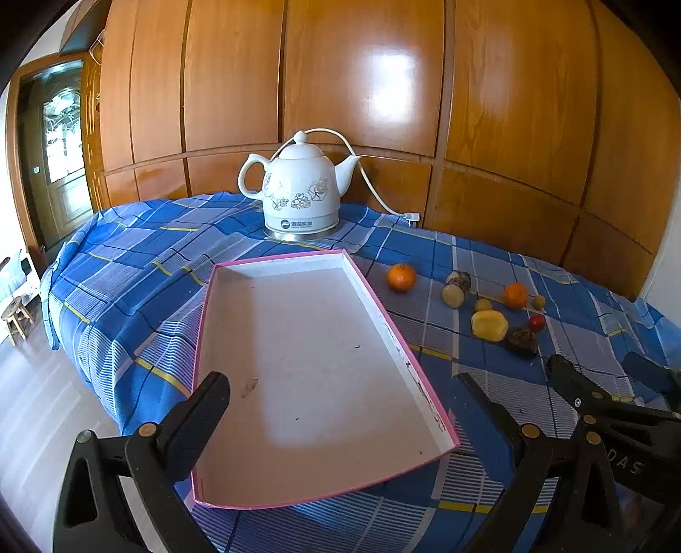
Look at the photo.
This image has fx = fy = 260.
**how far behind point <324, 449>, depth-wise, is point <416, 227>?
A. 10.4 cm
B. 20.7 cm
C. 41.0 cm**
C

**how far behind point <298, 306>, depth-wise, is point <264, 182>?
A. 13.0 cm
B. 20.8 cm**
A

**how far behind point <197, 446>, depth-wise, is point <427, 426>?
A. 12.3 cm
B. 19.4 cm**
A

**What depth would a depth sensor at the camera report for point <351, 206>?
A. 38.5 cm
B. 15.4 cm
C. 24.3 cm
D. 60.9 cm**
D

